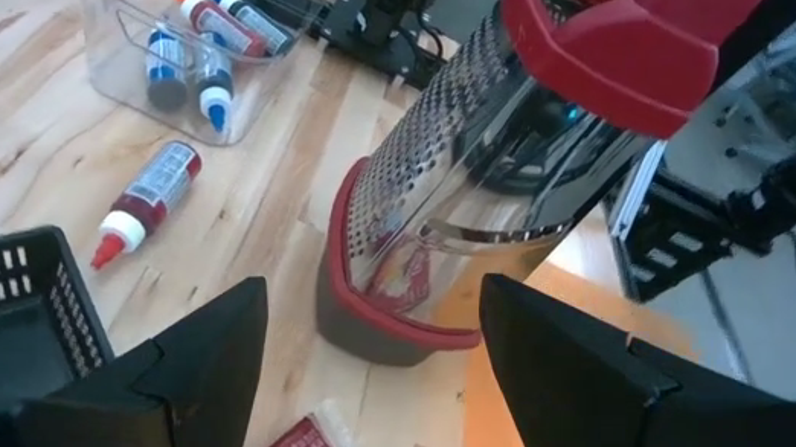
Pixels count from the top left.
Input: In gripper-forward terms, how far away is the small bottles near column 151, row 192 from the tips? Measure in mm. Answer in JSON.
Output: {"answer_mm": 236}
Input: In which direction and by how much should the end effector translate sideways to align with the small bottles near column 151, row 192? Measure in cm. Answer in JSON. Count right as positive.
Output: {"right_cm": -14.2}
